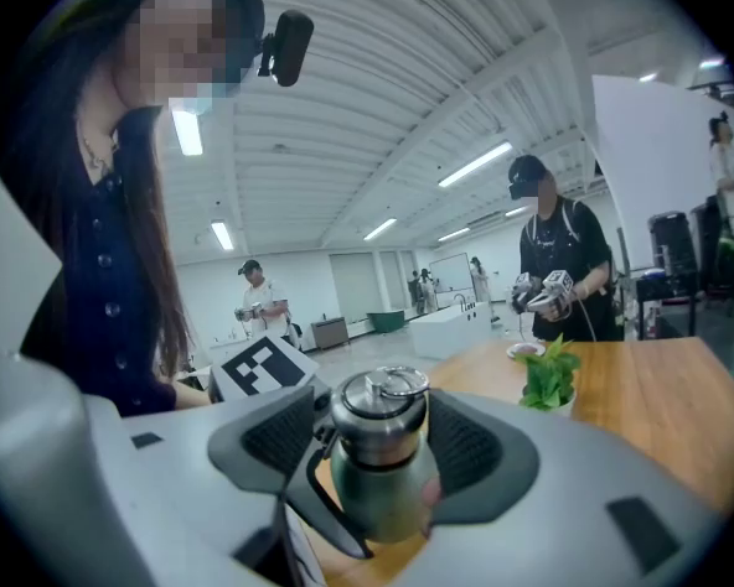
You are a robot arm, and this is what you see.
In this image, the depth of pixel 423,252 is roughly 5.15 m.
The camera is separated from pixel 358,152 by 2.00 m.
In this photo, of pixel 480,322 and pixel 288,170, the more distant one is pixel 480,322.
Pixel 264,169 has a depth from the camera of 1.83 m.
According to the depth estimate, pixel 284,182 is 2.20 m from the camera.
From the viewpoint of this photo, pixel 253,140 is 1.38 m away.
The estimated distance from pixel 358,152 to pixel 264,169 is 1.16 m.
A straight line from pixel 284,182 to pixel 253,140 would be 0.82 m long.
